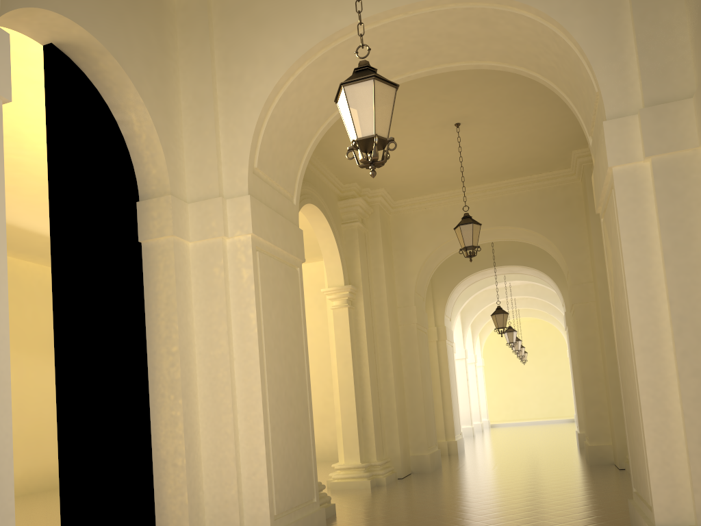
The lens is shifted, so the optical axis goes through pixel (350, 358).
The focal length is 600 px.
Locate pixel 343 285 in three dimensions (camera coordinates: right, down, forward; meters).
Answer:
(-0.14, -1.57, 12.79)

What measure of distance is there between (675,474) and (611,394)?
753cm

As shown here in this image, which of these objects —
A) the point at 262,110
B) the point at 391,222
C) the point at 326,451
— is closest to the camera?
the point at 262,110

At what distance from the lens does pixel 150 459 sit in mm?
6176

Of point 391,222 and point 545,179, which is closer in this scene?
point 545,179

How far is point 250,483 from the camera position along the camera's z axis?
6.29 metres

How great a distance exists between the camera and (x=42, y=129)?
10.0 metres

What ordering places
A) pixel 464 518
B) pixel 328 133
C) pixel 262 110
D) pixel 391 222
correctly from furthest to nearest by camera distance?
pixel 391 222 → pixel 328 133 → pixel 464 518 → pixel 262 110

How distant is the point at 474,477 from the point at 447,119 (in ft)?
23.3

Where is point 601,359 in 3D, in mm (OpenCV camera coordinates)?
(5510, 27, 13166)

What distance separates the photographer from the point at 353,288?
12.8 m

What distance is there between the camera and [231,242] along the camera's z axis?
6.52 m

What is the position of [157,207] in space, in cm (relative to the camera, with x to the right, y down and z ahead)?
(-204, -159, 631)

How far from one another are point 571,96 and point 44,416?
16.5m

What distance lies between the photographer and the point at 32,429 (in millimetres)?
17133

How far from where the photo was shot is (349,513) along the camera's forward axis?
944 cm

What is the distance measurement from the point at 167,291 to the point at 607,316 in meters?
9.33

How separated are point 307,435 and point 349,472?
5.38 meters

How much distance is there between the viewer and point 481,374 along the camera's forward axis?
114 feet

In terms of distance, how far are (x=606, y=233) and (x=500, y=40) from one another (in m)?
2.39

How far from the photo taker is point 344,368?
1278 cm

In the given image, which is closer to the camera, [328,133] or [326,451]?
[328,133]

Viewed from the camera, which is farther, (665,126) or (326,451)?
(326,451)
